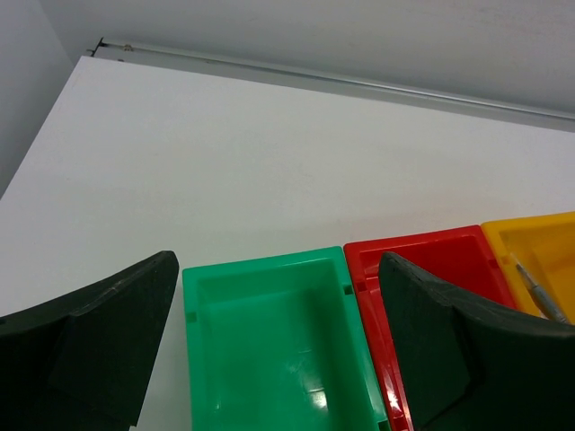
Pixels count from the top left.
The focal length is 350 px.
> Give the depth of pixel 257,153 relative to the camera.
It's 39.1 centimeters away.
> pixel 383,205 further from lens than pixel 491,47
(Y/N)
N
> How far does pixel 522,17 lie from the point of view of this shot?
Depth: 40.4 centimeters.
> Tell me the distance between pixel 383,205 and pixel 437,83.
24.0 centimeters or so.
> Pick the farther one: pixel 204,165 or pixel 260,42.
pixel 260,42
